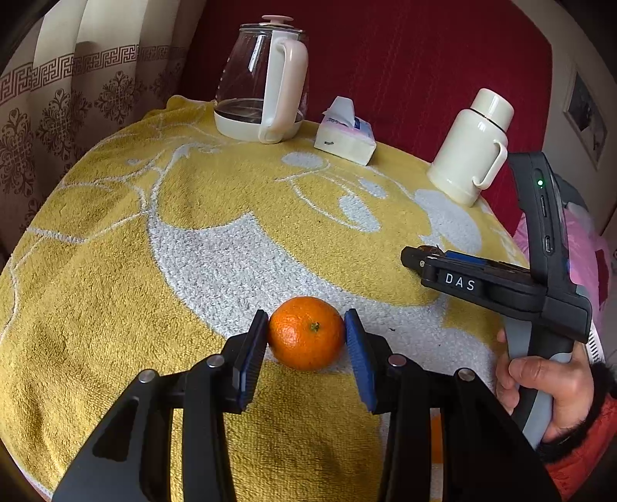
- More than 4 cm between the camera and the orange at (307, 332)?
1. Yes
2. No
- 1. Yes
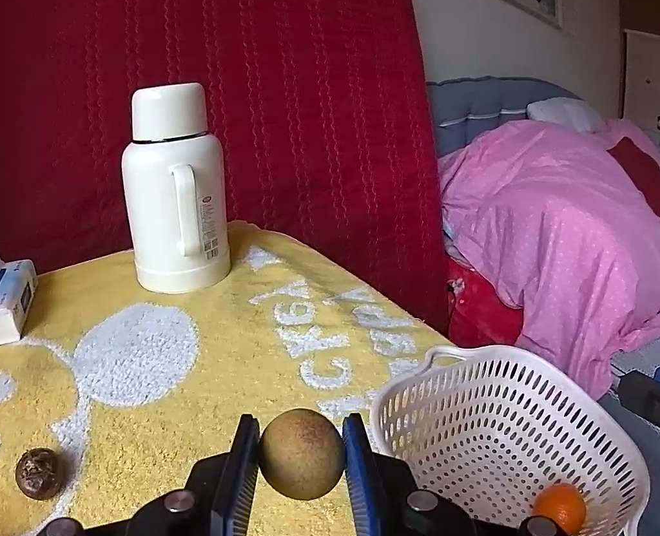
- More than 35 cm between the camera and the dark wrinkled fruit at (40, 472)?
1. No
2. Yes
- 1. No
